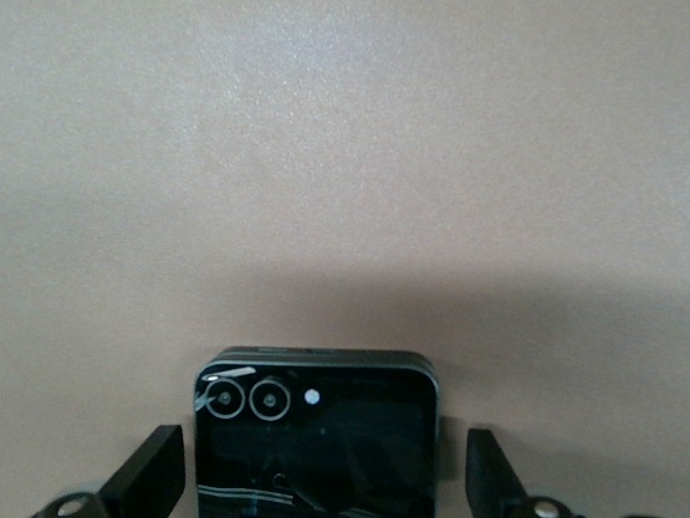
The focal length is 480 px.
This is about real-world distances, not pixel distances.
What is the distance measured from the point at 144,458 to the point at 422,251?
0.316 feet

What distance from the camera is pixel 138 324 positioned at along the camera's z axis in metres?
0.157

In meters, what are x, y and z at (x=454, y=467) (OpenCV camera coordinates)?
(0.035, 0.067, 0.151)

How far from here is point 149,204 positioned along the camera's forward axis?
15.3 centimetres

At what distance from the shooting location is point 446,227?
0.145 metres

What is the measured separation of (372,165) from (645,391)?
0.358ft

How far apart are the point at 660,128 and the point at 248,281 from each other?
0.131m

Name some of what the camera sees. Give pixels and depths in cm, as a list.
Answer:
- black phone (317, 463): 13.7 cm

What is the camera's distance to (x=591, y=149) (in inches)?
5.47

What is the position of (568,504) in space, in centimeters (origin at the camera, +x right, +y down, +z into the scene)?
(7.1, 7.8, 14.9)

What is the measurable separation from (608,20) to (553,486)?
142mm

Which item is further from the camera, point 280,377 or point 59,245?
point 59,245

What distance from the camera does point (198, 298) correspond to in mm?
154

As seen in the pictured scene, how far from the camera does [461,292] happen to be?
146mm

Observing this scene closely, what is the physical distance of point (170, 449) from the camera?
0.141 meters

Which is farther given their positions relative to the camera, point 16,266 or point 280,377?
point 16,266

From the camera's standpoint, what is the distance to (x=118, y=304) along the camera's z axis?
6.19 inches
